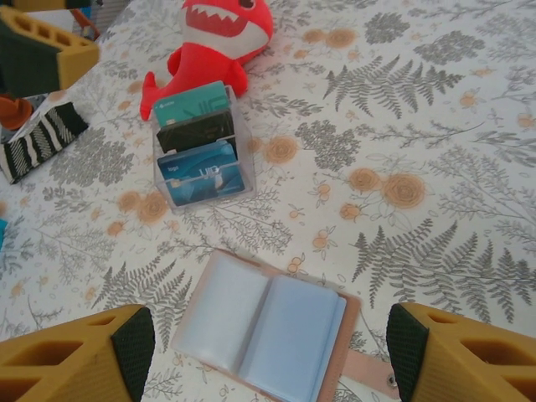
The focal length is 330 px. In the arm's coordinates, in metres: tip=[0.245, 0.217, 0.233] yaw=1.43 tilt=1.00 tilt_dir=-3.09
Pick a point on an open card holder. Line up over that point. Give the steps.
Open card holder: pixel (268, 334)
Spot straight below the gripper: (346, 363)
Offset right in the picture ~ -0.064 m
Offset up in the picture ~ 0.025 m
Picture right, in the arm's axes = (cos(yaw), sin(yaw)) = (cos(1.43), sin(1.43)) = (0.140, 0.990)
Picture up, in the arm's axes = (-sin(yaw), cos(yaw)) = (-0.990, 0.140)
Move = offset right * picture right + offset up * picture up = -0.064 * (0.140, 0.990) + 0.025 * (-0.990, 0.140) = (-0.034, -0.060) m
Target = tip + move = (0.245, 0.217) + (-0.034, -0.060) = (0.211, 0.157) m
Length of the move = sqrt((-0.034)**2 + (-0.060)**2) = 0.069 m
Lined up before the move (within 0.02 m)? 0.069 >= 0.02, so no
